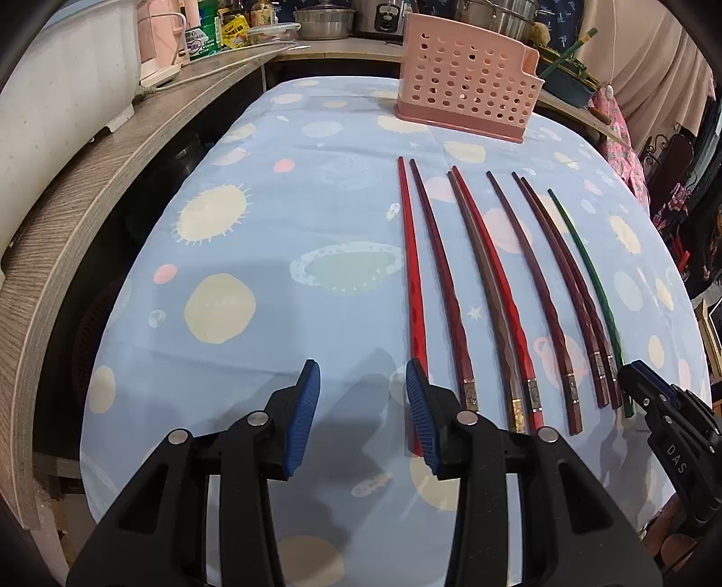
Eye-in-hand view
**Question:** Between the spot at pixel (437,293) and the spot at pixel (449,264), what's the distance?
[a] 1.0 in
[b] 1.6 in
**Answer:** a

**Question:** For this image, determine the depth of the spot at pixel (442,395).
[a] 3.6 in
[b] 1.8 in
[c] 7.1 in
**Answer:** a

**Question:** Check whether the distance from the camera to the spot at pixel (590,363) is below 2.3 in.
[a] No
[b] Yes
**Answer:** a

